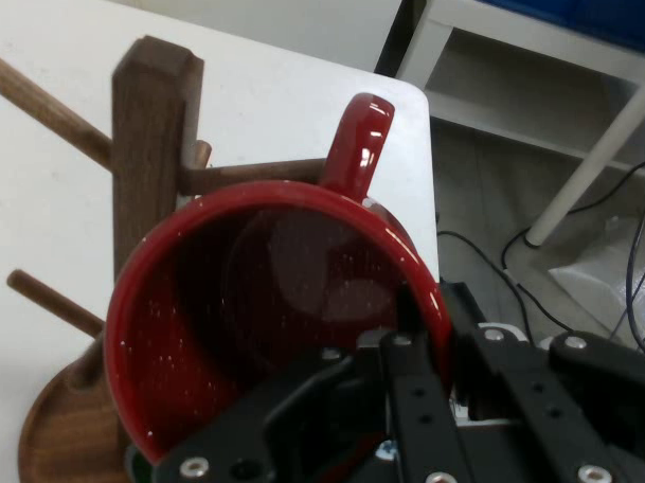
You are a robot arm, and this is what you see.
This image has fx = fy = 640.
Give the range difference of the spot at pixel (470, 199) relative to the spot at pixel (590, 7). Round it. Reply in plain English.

That's about 0.4 m.

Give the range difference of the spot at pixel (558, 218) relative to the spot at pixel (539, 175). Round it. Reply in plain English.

That's about -0.2 m.

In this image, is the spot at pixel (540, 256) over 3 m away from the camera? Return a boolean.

False

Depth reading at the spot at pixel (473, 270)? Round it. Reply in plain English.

1.3 m, roughly.

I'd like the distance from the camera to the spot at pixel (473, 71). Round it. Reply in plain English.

Maybe 1.4 m.

